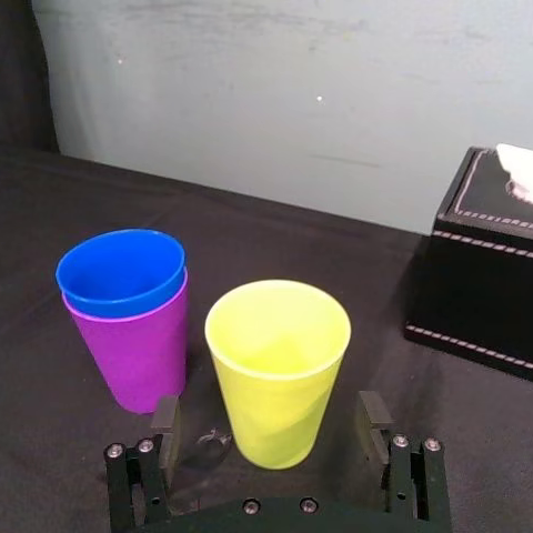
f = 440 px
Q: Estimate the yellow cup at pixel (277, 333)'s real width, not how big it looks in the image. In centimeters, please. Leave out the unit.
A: 5.4
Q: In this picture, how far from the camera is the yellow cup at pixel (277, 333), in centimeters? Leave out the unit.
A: 23.3
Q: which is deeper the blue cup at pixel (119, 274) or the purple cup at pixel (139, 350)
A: blue cup
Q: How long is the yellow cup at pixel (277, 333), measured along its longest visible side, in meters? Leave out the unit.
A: 0.090
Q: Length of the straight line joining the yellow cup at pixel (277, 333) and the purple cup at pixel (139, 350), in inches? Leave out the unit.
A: 2.8
